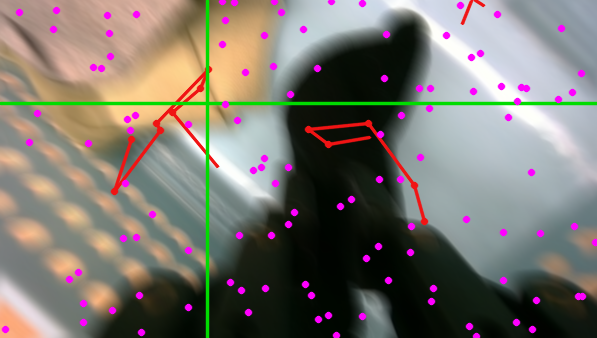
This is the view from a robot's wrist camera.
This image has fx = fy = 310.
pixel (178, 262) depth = 12.9 cm.
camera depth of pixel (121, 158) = 15.1 cm.
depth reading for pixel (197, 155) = 15.5 cm.
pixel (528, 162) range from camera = 13.6 cm.
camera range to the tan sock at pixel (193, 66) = 13.1 cm.
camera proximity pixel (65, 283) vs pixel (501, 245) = Pixel (65, 283).
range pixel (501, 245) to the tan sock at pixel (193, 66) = 16.3 cm.
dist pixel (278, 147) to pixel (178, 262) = 6.8 cm.
